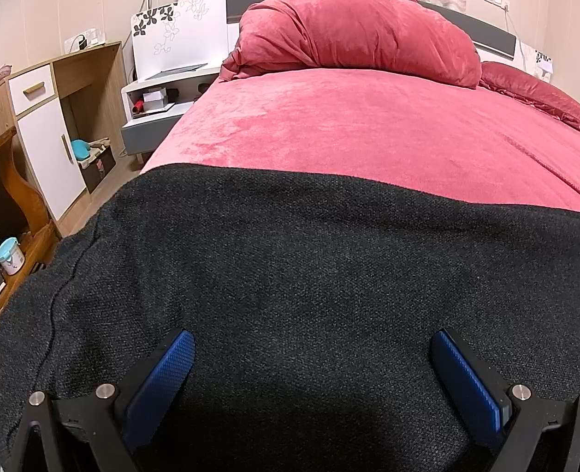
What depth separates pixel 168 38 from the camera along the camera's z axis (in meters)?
1.162

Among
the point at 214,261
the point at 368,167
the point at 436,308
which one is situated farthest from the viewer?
the point at 368,167

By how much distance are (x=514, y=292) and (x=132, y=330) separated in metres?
0.184

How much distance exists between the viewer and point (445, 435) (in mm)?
64

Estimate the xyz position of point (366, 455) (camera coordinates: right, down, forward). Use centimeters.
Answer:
(2.3, 6.9, 6.7)

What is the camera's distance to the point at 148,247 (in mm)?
136

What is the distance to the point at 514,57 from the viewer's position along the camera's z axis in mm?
1222

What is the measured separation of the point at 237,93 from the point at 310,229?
469mm

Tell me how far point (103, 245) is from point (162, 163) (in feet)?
0.575

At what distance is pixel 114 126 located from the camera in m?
1.536

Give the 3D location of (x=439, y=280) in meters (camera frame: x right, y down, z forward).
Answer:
(0.070, 0.021, 0.119)

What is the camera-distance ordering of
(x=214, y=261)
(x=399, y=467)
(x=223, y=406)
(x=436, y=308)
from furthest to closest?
1. (x=214, y=261)
2. (x=436, y=308)
3. (x=223, y=406)
4. (x=399, y=467)

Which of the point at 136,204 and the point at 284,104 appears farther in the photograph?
the point at 284,104

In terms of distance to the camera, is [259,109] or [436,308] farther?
[259,109]

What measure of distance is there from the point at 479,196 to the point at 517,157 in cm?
17.5

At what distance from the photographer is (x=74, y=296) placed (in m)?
0.105

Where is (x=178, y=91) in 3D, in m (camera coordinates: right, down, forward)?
(-0.643, -0.812, 1.352)

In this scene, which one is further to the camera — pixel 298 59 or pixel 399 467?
pixel 298 59

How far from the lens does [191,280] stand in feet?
0.412

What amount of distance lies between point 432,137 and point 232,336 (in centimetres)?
31.7

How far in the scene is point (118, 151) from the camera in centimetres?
159.6

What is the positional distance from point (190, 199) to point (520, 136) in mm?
539

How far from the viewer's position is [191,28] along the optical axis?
114.8 centimetres
